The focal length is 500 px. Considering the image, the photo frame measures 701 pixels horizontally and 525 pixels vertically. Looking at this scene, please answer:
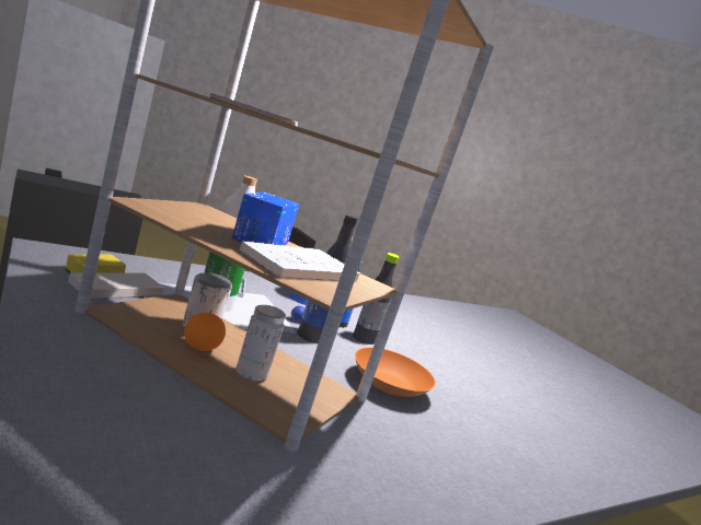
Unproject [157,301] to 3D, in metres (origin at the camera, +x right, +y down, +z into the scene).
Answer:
(-0.416, 0.084, 1.075)

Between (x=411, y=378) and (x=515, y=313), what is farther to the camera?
(x=515, y=313)

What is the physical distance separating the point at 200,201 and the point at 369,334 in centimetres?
51.0

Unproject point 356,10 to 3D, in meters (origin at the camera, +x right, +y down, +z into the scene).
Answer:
(0.010, -0.425, 0.842)

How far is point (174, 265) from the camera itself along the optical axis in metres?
1.358

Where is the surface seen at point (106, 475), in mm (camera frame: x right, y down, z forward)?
(-285, 249, 584)

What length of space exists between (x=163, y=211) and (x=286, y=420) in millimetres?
439

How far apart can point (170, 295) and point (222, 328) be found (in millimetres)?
272

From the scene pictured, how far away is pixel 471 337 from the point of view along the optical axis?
1.600 m

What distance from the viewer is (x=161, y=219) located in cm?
86.2

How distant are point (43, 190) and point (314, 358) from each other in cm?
175.1

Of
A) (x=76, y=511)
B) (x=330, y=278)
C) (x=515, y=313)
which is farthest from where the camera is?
(x=515, y=313)

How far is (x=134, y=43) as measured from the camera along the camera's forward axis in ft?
2.712

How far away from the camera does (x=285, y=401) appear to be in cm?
84.9

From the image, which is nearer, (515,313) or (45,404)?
(45,404)

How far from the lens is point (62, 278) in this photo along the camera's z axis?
1.056m

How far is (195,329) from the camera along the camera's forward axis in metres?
0.894

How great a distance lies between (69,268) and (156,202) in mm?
291

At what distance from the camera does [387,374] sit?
3.617 feet

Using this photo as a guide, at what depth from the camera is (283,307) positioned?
1.309 meters

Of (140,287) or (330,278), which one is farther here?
(140,287)

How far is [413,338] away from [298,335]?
387 millimetres

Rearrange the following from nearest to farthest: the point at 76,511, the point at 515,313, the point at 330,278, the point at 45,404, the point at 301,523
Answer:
the point at 76,511 < the point at 301,523 < the point at 45,404 < the point at 330,278 < the point at 515,313
